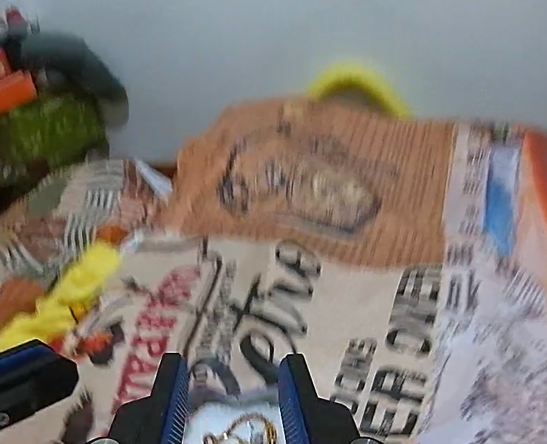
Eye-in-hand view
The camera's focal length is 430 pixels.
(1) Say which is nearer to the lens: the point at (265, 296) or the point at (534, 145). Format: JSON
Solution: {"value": "point at (265, 296)"}
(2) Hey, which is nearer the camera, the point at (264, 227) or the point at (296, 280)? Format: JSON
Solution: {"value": "point at (296, 280)"}
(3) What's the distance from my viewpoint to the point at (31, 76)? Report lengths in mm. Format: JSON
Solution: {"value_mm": 1296}
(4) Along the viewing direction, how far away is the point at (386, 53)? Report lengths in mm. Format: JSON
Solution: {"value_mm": 1241}
